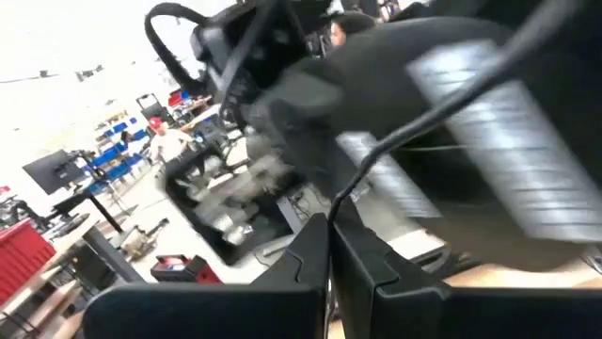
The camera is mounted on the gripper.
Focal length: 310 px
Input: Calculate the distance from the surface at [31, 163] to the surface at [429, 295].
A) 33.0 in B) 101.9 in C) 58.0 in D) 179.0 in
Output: D
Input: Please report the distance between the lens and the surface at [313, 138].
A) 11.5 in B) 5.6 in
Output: B
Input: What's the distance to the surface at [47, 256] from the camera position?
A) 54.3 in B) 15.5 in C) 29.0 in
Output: A
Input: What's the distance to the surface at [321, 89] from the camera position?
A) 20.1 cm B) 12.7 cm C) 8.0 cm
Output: B
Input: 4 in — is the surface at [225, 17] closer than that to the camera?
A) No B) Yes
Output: A
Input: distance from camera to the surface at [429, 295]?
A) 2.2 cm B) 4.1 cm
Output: B
